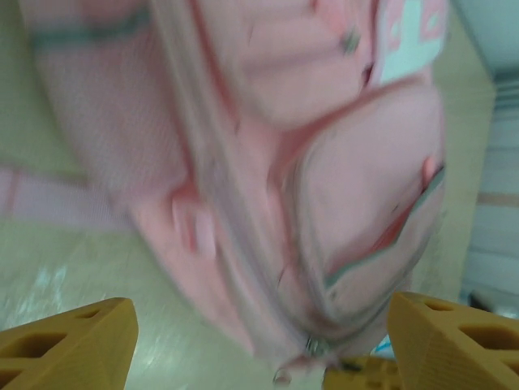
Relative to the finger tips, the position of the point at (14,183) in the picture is higher.
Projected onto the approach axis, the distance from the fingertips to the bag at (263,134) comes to 112 millimeters.
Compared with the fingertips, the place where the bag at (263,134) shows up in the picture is higher.
